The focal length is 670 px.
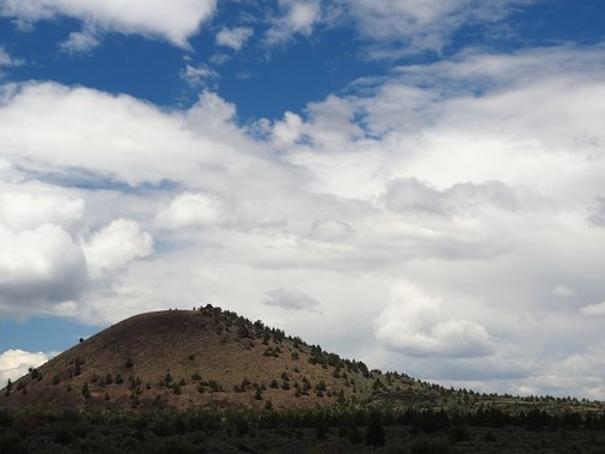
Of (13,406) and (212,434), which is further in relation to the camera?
(13,406)

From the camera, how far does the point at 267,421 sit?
4689cm

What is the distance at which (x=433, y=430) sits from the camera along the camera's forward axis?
41.0 metres

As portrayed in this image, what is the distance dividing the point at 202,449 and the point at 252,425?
55.9ft

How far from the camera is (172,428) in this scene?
37.1 metres

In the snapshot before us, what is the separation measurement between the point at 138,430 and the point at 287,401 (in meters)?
38.6

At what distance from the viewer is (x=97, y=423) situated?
3858cm

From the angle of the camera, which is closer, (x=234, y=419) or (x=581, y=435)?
(x=581, y=435)

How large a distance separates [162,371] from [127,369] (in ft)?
14.2

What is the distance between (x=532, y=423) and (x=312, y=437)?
1799cm

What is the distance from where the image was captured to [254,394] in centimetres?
7206

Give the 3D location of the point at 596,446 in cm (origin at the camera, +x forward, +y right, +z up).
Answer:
(3166, 1454, -1088)

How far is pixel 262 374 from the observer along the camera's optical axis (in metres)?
79.2

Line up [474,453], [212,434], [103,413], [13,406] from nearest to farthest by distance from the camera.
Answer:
[474,453], [212,434], [103,413], [13,406]

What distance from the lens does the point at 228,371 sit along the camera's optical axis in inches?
3100

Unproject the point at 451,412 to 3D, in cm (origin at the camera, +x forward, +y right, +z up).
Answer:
(5659, 1291, -1616)

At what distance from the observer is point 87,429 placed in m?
32.9

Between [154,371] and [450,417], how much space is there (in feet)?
129

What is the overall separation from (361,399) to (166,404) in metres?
21.8

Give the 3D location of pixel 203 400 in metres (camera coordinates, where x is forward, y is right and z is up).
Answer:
(69.63, -10.19, -18.12)

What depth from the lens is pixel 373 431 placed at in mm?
31937

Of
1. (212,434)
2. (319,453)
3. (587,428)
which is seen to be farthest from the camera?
(587,428)

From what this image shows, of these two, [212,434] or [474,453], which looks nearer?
[474,453]
